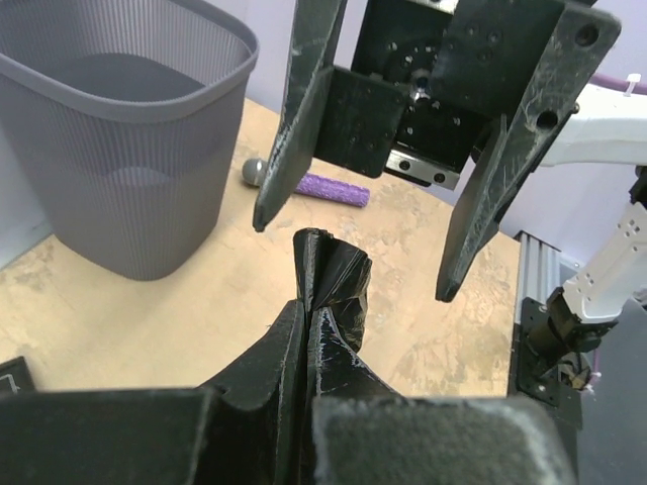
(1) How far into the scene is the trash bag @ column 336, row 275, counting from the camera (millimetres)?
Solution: 149 millimetres.
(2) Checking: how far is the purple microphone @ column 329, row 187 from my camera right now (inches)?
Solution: 29.0 inches.
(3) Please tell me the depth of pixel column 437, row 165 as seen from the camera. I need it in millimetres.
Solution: 209 millimetres.
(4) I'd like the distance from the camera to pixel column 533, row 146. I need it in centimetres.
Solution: 15.1 centimetres.
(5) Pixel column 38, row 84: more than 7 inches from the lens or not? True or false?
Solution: True.
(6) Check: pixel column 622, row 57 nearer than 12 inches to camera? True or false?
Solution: False.
